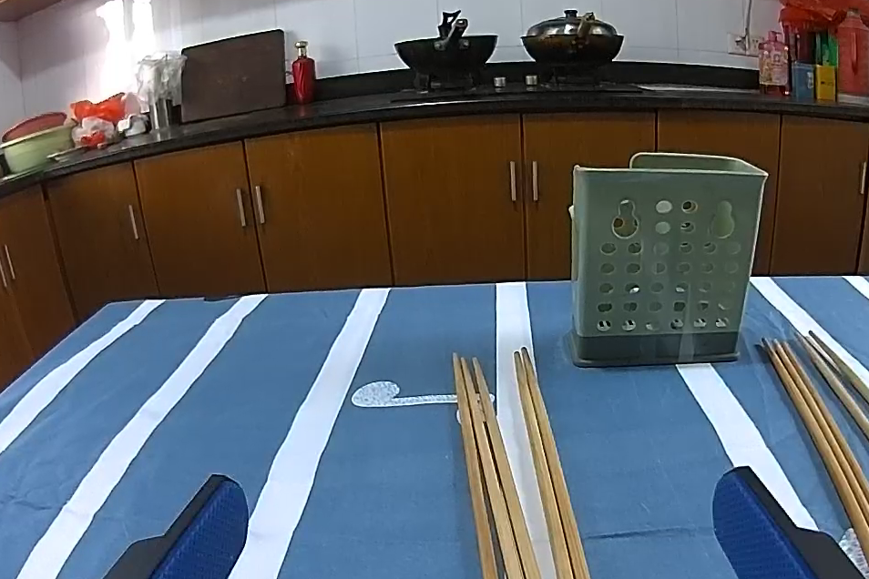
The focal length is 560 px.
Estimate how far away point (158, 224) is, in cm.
145.5
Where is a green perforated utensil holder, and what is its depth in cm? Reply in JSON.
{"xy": [662, 227], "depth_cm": 35.4}
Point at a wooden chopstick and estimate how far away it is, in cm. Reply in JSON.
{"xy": [520, 370], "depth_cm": 39.3}
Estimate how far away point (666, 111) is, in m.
1.423
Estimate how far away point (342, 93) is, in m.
1.850
